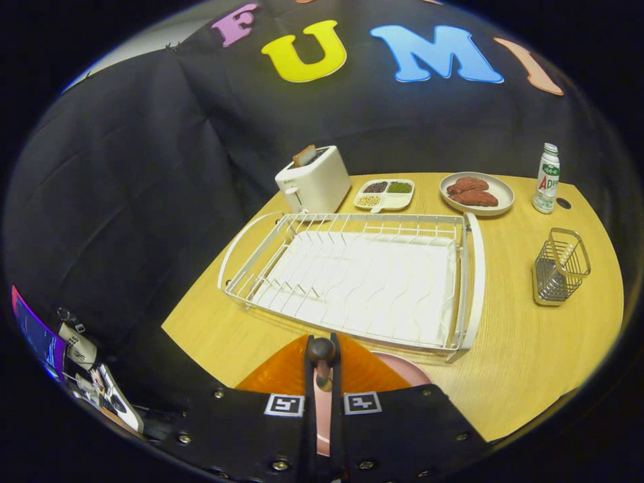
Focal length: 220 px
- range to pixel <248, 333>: 353 mm
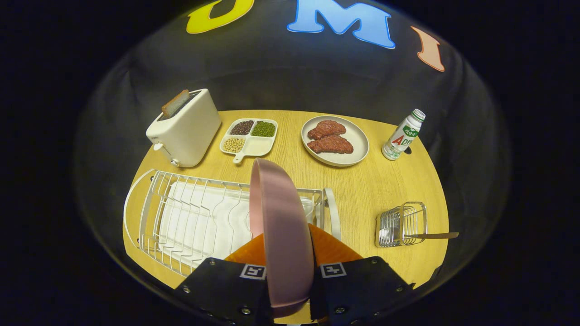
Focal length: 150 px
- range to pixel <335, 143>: 389 mm
